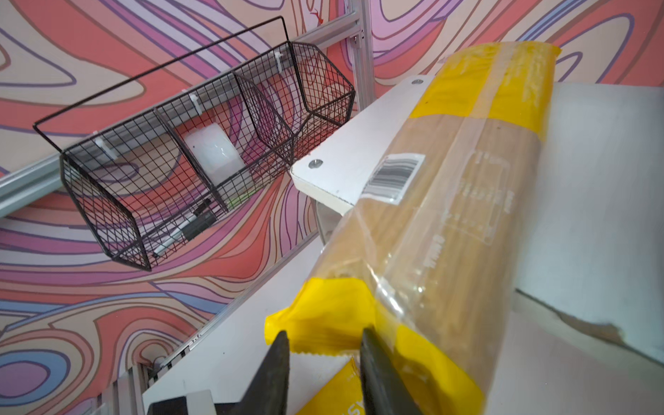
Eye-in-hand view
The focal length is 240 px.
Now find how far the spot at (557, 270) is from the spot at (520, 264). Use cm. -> 1.2 centimeters
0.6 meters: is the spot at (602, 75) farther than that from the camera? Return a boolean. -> false
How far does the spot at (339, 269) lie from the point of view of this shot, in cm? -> It's about 9.2 centimeters away.
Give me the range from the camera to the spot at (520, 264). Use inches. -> Its depth is about 4.4 inches.
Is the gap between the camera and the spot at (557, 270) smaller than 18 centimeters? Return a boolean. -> true
